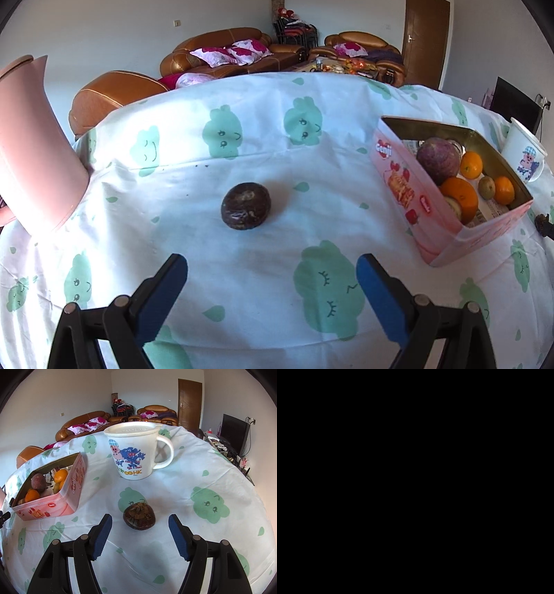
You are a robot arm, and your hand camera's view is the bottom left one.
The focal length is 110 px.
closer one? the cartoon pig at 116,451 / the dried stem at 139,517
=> The dried stem, I think.
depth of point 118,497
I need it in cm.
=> Depth: 17.7 cm.
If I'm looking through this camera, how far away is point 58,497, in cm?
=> That's 12.4 cm.
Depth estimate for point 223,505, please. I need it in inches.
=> Approximately 4.4 in.
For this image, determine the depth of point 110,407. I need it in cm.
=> Roughly 313.5 cm.
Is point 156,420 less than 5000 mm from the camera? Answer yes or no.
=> Yes
